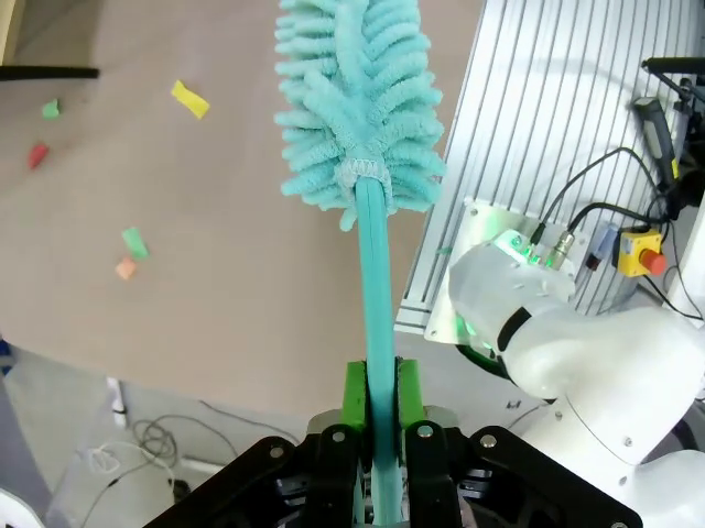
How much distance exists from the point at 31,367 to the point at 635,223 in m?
2.42

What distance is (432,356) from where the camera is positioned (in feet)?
4.93

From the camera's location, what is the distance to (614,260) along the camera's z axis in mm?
612

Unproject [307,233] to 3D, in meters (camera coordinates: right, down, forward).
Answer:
(-0.053, -0.040, 0.429)

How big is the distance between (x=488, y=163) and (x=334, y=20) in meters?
0.47

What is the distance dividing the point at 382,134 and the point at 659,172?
0.69 metres

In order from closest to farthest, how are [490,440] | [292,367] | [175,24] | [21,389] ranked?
[490,440], [175,24], [292,367], [21,389]

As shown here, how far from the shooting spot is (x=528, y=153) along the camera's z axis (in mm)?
546

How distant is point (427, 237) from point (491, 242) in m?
0.10

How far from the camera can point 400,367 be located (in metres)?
0.13

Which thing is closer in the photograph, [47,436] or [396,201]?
[396,201]

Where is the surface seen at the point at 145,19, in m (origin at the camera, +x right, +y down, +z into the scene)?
(-0.224, -0.267, 0.321)

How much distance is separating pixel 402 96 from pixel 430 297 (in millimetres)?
522

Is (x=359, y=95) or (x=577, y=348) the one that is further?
(x=577, y=348)

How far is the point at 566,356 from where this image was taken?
352 mm

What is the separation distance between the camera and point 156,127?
1.211ft

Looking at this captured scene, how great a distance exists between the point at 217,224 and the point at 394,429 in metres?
0.35

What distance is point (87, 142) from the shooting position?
365 mm

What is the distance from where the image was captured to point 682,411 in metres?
0.24

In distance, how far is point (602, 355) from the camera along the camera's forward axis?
0.977 ft

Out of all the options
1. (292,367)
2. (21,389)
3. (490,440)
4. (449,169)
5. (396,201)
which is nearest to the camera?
(490,440)

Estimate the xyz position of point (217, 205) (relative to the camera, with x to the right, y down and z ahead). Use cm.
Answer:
(-15.0, -7.0, 40.8)

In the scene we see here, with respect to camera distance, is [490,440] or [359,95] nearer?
[490,440]
